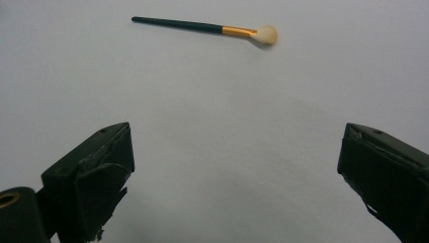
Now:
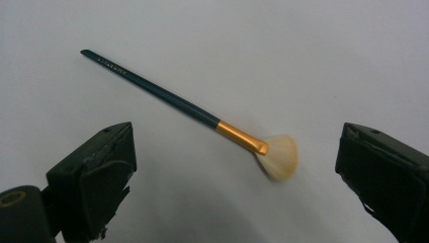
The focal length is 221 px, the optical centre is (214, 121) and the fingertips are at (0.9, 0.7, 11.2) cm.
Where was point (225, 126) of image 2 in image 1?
[227, 27]
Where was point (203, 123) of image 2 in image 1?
[214, 32]
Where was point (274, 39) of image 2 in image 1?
out of view
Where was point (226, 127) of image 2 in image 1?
[228, 28]
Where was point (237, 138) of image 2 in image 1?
[236, 32]
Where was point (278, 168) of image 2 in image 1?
[265, 36]
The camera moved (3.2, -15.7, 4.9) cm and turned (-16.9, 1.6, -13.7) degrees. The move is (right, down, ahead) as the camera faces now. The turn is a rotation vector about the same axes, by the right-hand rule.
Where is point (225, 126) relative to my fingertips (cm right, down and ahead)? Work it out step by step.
Match in image 1: (227, 27)
Lens distortion: small
With the camera's turn undone = (227, 27) rotated by (16.9, -1.6, 13.7) degrees = (258, -56)
Shift in y = -56 - 126 = -182 px
Pixels from centre = -56 - 121 = -177 px
Depth = (focal length × move down - pixels from centre × move ahead) / shift = (221 × (-15.7) - (-177) × 4.9) / (-182) = (-3469.7 - (-867.3)) / (-182) = -2602.4 / (-182) = 14.3 cm
Right of the camera = (x - centre x) × depth / focal length = (225 - 214) × 14.3 / 221 = 0.7 cm
Down from the camera = (y - centre y) × depth / focal length = (126 - 121) × 14.3 / 221 = 0.3 cm
Offset = (right, down, depth) - fingertips = (0.7, 0.3, 14.3) - (0.9, 0.7, 11.2) = (-0.2, -0.4, 3.1) cm
Between the fingers? no
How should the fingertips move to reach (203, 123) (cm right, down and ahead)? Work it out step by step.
Match in image 1: (214, 32)
Lens distortion: small
With the camera's turn undone = (214, 32) rotated by (16.9, -1.6, 13.7) degrees = (241, -54)
Shift in y = -54 - 123 = -177 px
Pixels from centre = -54 - 121 = -175 px
Depth = (focal length × move down - pixels from centre × move ahead) / shift = (221 × (-15.7) - (-175) × 4.9) / (-177) = (-3469.7 - (-857.5)) / (-177) = -2612.2 / (-177) = 14.8 cm
Right of the camera = (x - centre x) × depth / focal length = (203 - 214) × 14.8 / 221 = -0.7 cm
Down from the camera = (y - centre y) × depth / focal length = (123 - 121) × 14.8 / 221 = 0.1 cm
Offset = (right, down, depth) - fingertips = (-0.7, 0.1, 14.8) - (0.9, 0.7, 11.2) = (-1.6, -0.6, 3.6) cm
Between the fingers? no
